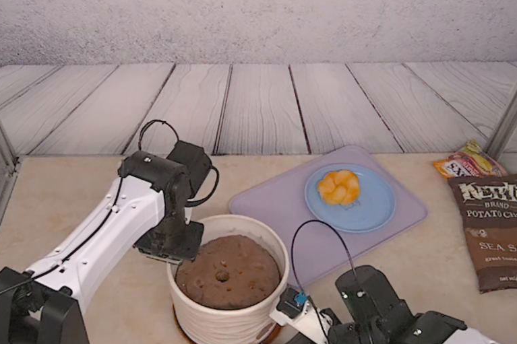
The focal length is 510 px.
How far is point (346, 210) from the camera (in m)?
1.123
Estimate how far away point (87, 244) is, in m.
0.540
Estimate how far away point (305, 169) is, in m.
1.205
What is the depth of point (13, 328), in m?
0.499
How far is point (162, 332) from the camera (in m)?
0.936
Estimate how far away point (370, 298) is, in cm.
64.7
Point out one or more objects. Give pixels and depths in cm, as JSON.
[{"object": "golden knotted bread roll", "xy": [339, 188], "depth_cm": 112.3}, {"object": "brown Kettle chips bag", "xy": [497, 212], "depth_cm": 107.3}, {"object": "blue round plate", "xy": [374, 208], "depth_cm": 112.6}, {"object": "lilac plastic tray", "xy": [406, 210], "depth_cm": 111.9}, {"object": "orange snack packet at back", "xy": [470, 160], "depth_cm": 118.0}]
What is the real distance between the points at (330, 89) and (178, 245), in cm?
55.8
